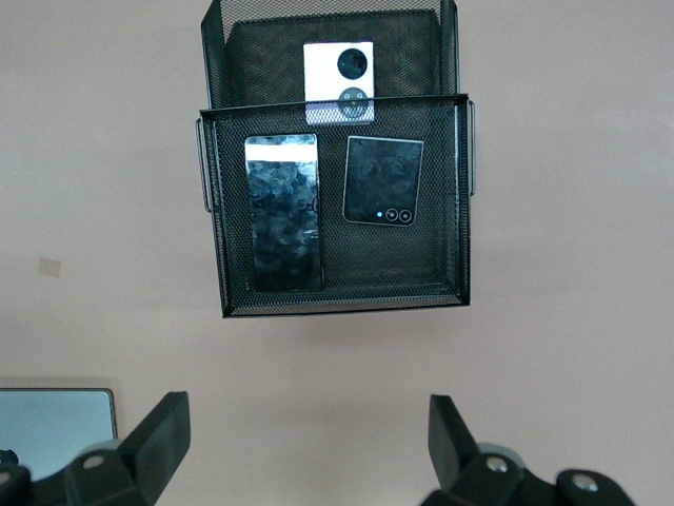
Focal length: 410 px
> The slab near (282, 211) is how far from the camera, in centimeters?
41.3 centimeters
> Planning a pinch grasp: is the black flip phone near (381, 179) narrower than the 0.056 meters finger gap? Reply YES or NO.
NO
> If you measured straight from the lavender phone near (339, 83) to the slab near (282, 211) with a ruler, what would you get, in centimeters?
15.4 centimeters
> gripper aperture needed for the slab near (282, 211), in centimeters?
6.8 centimeters
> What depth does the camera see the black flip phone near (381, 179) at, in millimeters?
401 millimeters
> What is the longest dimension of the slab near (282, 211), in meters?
0.156 meters
